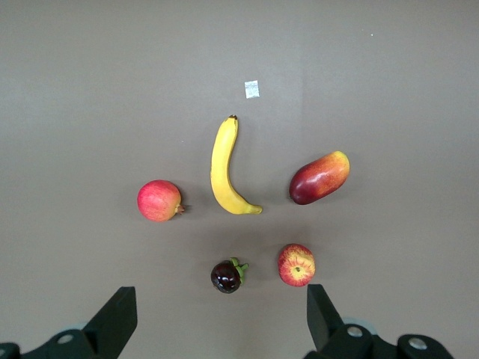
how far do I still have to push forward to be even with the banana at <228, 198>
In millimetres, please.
377 millimetres.
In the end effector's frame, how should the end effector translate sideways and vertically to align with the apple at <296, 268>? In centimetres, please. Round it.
11 centimetres to the right / 12 centimetres down.
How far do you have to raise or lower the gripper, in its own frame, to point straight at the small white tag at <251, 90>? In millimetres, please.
199 millimetres up.
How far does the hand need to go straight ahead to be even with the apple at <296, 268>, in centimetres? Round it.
35 centimetres.
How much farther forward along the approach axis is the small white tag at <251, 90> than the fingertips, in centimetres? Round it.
39 centimetres.
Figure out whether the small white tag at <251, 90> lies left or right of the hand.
Right.
